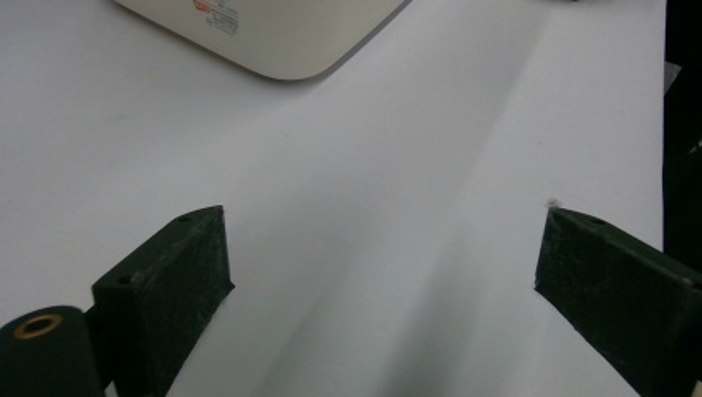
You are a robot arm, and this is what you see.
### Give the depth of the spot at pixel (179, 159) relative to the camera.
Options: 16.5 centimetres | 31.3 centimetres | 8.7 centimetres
16.5 centimetres

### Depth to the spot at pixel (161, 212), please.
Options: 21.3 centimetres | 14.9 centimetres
14.9 centimetres

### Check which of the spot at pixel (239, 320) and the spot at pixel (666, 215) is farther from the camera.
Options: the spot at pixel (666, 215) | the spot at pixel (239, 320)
the spot at pixel (666, 215)

